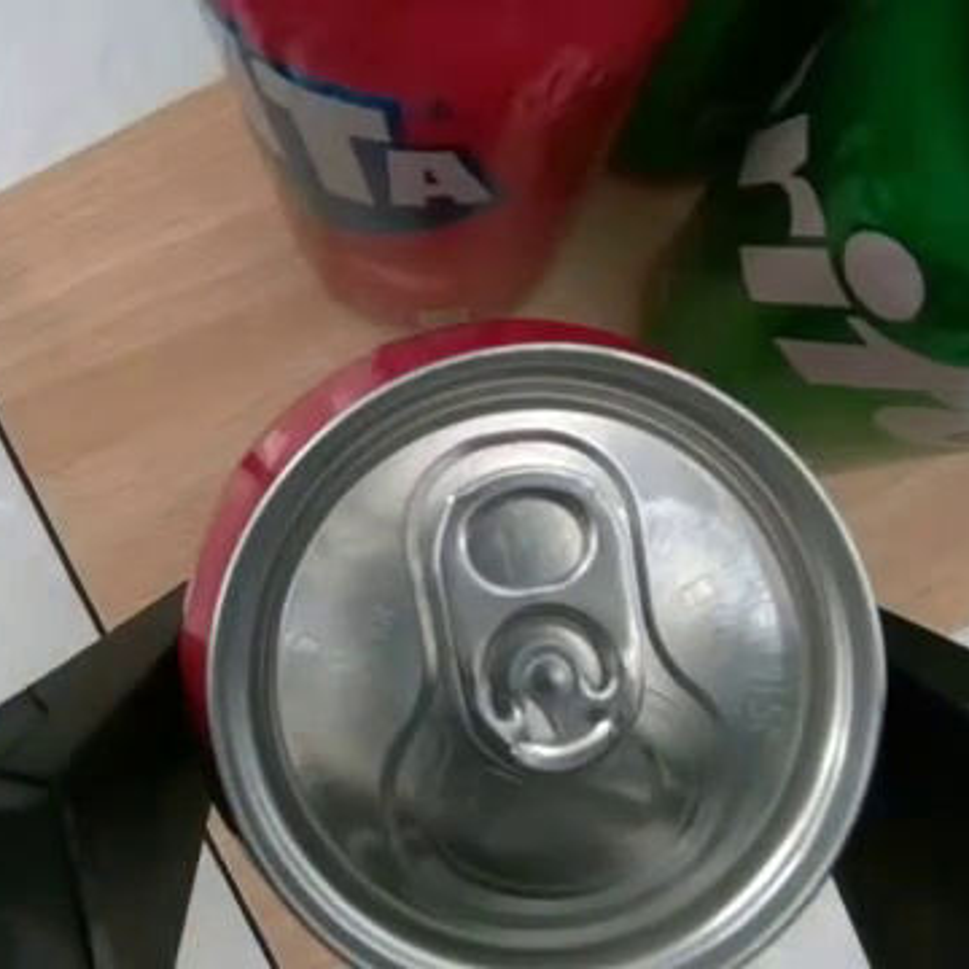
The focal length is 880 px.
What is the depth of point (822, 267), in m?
0.109
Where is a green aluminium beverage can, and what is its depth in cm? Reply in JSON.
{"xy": [967, 267], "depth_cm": 8.9}
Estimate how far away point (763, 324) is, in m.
0.132
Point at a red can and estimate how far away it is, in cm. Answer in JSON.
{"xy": [434, 109], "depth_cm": 9.7}
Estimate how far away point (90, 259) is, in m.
0.206
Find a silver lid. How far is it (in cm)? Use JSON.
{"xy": [550, 641], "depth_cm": 7.5}
